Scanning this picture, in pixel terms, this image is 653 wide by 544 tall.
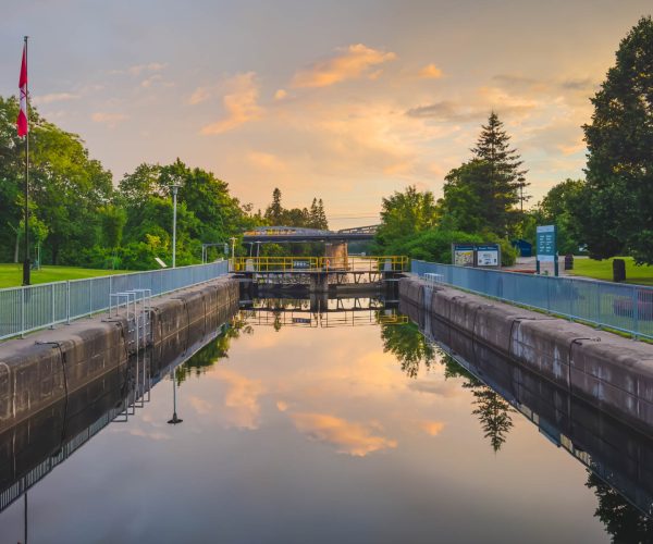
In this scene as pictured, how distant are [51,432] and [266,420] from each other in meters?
3.92

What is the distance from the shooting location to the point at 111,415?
12781mm

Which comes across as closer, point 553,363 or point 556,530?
point 556,530

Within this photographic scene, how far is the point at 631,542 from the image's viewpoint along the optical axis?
23.6ft

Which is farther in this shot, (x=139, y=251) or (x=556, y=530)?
(x=139, y=251)

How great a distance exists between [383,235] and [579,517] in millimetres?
64783

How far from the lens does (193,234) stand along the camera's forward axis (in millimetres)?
64938

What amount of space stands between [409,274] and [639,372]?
36.5 metres

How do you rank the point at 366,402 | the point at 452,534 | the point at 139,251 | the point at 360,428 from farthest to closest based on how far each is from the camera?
the point at 139,251, the point at 366,402, the point at 360,428, the point at 452,534

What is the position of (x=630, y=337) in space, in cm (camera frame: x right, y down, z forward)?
(677, 147, 1386)

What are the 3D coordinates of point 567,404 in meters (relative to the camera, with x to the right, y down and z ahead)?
(5.06, 2.77, 13.07)

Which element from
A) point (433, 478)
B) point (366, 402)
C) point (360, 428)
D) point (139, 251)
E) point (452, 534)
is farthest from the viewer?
point (139, 251)

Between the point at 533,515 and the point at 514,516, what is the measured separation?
266mm

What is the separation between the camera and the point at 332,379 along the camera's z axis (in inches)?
662

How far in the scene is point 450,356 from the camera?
66.4ft

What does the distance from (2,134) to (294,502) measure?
57.8 meters

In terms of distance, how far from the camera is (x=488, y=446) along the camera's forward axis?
10719mm

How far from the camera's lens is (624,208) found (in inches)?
1109

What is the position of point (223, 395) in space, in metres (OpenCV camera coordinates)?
(-2.41, 2.90, 14.61)

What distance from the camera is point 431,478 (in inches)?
363

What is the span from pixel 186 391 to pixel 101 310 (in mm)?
5243

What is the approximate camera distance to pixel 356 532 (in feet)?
24.3
